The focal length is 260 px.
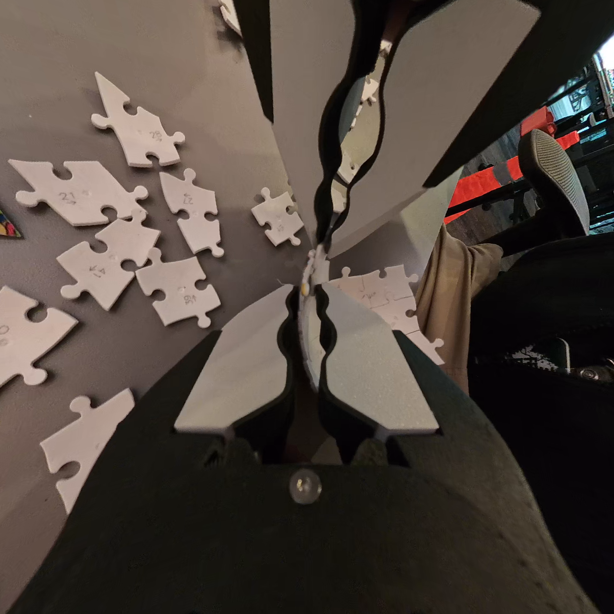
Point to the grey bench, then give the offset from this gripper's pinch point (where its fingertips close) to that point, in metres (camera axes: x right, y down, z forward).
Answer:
(50, 66), offset (-0.108, -0.091, -0.034)

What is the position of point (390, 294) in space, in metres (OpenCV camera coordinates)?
(0.057, -0.009, 0.175)

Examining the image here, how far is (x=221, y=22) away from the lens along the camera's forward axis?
0.530 feet

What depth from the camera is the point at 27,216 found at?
0.317 ft

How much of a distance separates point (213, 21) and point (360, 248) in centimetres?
16.9

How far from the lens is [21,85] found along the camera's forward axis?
0.335ft

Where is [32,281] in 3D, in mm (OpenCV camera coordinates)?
(-101, -9, 94)

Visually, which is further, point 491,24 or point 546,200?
point 546,200

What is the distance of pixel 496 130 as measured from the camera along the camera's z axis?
6.7cm

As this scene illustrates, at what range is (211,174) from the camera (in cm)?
14.0

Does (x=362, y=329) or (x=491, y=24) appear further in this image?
(x=362, y=329)

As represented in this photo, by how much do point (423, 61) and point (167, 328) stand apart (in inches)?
4.99

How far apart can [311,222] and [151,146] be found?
86 mm

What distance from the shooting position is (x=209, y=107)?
14.7 centimetres

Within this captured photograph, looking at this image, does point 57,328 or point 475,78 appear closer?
point 475,78

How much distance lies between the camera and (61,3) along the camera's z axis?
115mm

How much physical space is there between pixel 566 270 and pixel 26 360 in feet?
1.280

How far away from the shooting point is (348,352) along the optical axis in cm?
8.4
